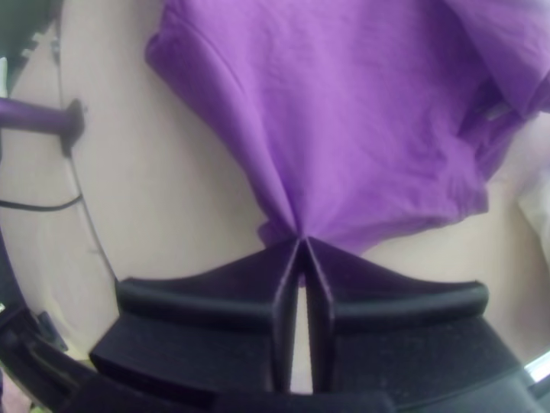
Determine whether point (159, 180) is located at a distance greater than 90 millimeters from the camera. yes
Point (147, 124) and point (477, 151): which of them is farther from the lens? point (147, 124)
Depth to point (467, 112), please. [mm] 141
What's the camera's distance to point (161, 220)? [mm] 202
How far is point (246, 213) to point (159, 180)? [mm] 79
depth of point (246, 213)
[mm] 186
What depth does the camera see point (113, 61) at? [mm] 202
